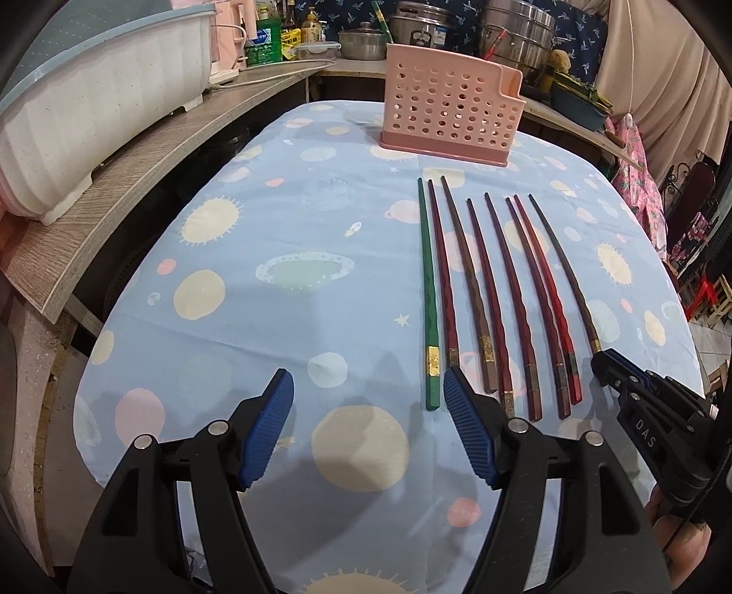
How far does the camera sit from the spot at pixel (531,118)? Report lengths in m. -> 0.616 metres
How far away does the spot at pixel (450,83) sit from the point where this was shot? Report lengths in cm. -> 25.3 centimetres
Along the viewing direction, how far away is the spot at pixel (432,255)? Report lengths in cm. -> 22.3 centimetres
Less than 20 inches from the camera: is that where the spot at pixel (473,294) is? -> yep
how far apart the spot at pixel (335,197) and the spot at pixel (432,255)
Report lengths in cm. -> 11.3 centimetres
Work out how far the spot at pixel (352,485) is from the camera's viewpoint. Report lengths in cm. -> 12.7 centimetres
